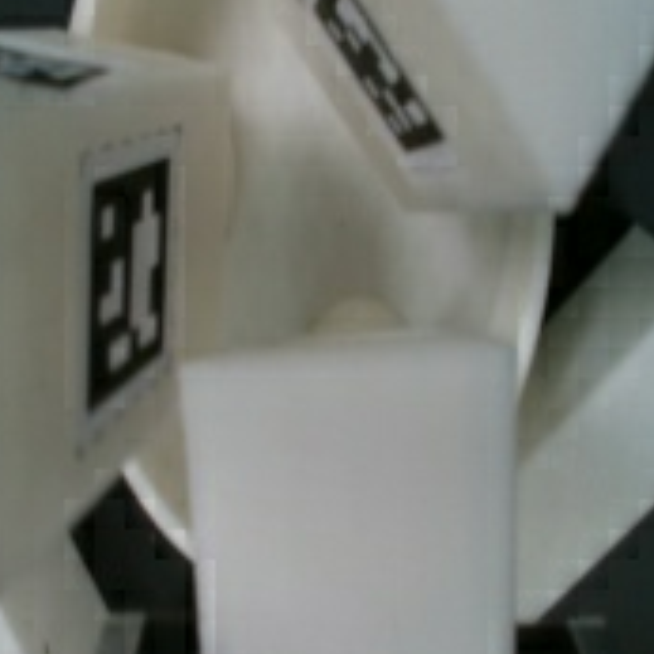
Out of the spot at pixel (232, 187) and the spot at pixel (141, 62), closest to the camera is the spot at pixel (141, 62).
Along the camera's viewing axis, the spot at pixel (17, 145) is 67mm out.
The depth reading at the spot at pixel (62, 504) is 84mm.
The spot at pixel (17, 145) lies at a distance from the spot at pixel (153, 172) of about 29mm.
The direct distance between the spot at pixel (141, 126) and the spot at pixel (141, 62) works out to 17mm.
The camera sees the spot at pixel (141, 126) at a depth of 91mm.
